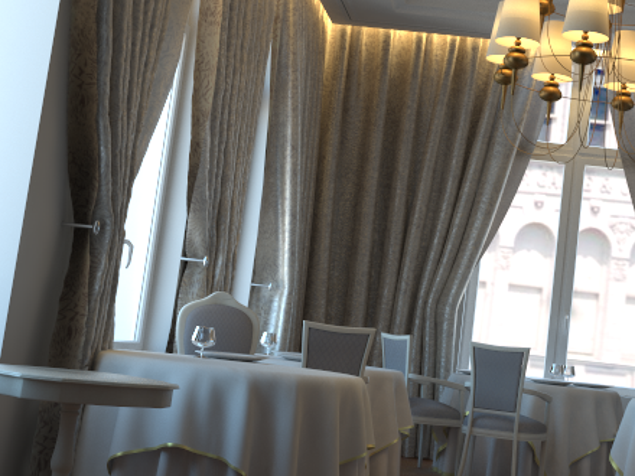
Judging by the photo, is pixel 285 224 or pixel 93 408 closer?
pixel 93 408

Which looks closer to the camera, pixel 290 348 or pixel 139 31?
pixel 139 31

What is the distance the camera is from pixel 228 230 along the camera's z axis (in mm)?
9206

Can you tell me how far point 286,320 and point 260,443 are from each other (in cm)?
483

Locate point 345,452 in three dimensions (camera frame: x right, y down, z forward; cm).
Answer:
(15, 109, 664)

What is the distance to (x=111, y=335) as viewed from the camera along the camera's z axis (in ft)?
23.2

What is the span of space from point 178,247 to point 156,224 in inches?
8.7

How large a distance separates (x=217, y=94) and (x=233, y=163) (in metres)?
0.61

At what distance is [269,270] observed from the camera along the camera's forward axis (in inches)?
446

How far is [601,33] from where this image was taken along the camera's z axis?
262 inches

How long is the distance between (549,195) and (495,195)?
23.2ft

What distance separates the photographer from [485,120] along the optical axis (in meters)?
12.2

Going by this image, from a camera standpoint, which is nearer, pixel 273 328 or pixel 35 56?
pixel 35 56

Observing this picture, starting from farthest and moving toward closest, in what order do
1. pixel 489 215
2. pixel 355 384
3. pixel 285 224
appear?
1. pixel 489 215
2. pixel 285 224
3. pixel 355 384

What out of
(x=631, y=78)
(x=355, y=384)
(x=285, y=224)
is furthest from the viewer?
(x=285, y=224)

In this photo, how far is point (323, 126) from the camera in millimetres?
12499

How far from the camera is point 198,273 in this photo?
898cm

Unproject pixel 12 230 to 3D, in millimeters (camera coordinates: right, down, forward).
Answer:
(-1401, -45, 6154)

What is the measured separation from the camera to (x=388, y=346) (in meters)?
10.8

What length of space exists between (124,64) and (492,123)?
6.20m

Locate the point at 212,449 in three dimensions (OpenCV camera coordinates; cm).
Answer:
(-48, 99, 624)

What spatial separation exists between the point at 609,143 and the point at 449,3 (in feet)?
26.0

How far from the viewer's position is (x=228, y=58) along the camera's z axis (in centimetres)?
888
